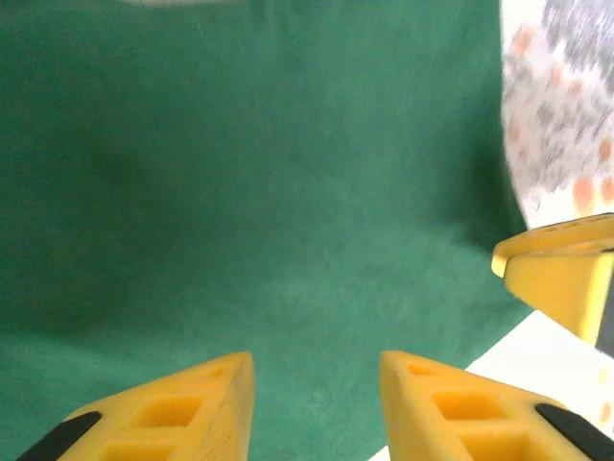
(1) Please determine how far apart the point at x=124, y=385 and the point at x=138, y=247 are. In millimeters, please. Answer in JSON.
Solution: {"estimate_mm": 52}
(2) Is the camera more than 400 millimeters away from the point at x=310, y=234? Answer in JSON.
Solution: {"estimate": false}
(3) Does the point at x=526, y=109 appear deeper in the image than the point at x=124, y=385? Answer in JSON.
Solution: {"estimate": true}
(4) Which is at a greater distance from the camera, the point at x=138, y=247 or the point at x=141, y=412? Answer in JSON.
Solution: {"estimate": "point at x=138, y=247"}
